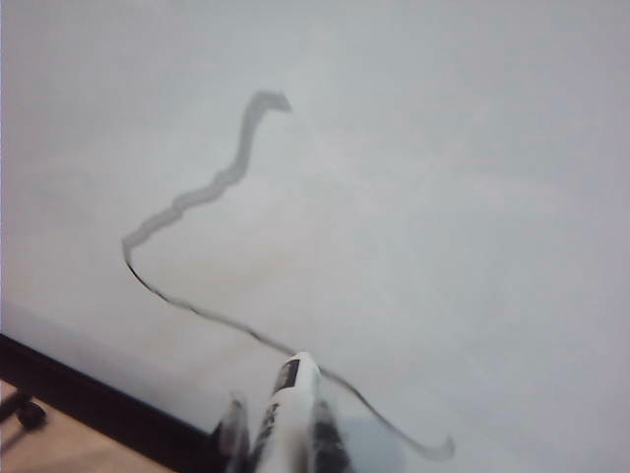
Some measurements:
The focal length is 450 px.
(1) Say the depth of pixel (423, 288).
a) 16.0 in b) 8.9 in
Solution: b
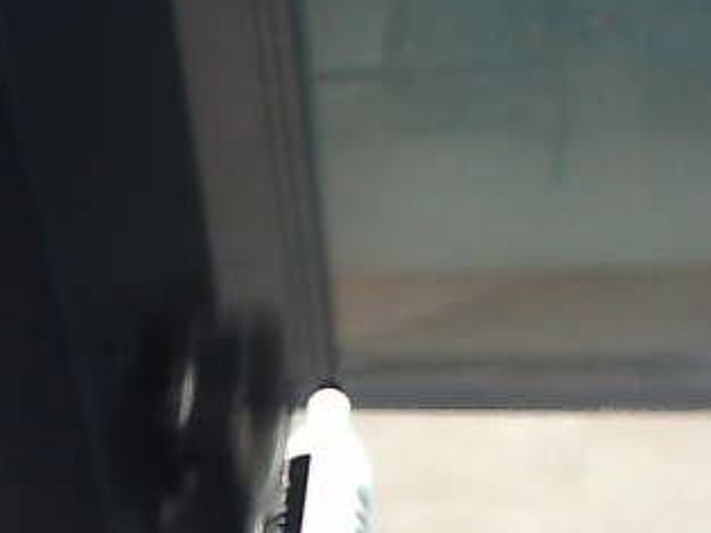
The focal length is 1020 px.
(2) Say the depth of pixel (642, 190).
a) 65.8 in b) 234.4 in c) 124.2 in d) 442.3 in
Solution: a
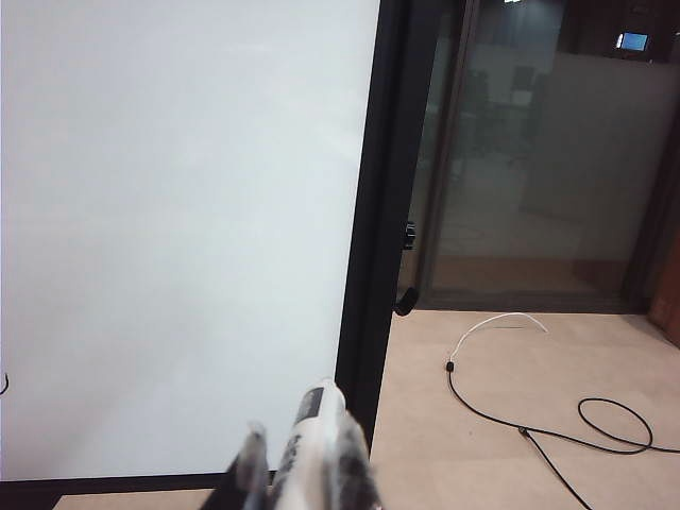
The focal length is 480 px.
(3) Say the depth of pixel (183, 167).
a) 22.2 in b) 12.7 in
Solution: b
